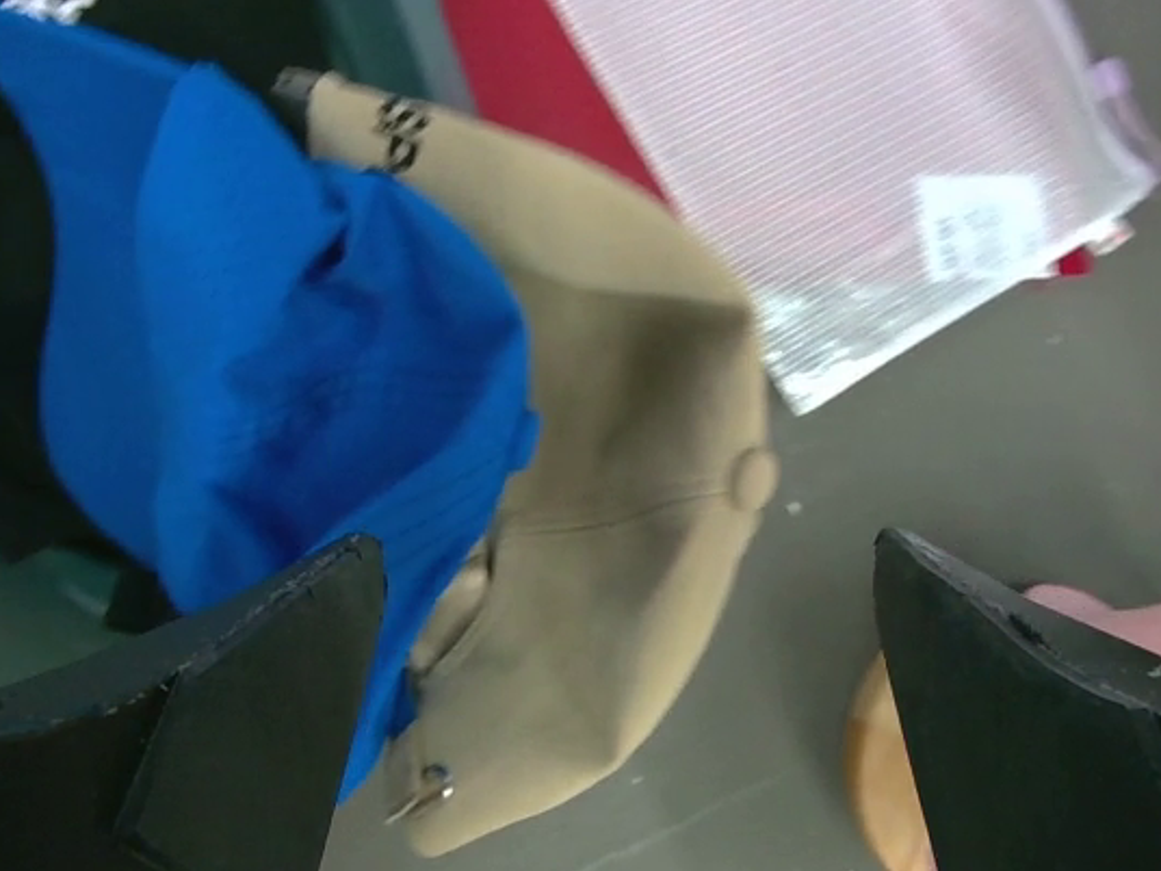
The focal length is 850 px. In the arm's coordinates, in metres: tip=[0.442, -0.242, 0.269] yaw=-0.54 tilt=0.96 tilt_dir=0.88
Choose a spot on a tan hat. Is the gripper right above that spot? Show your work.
Tan hat: pixel (568, 638)
Spot straight below the gripper: (560, 535)
Error right in the picture ≈ 0.002 m
Error up in the picture ≈ -0.029 m
Picture right, in the arm's axes = (cos(yaw), sin(yaw)) = (cos(-0.54), sin(-0.54)) = (0.858, -0.514)
Picture up, in the arm's axes = (-sin(yaw), cos(yaw)) = (0.514, 0.858)
Move = error right × picture right + error up × picture up = 0.002 × (0.858, -0.514) + (-0.029) × (0.514, 0.858) = (-0.013, -0.026) m
New position = tip + move = (0.442, -0.242) + (-0.013, -0.026) = (0.429, -0.268) m
Distance to move = √((-0.013)² + (-0.026)²) = 0.029 m
Lined up (within 0.02 m)? 0.029 ≥ 0.02, so no
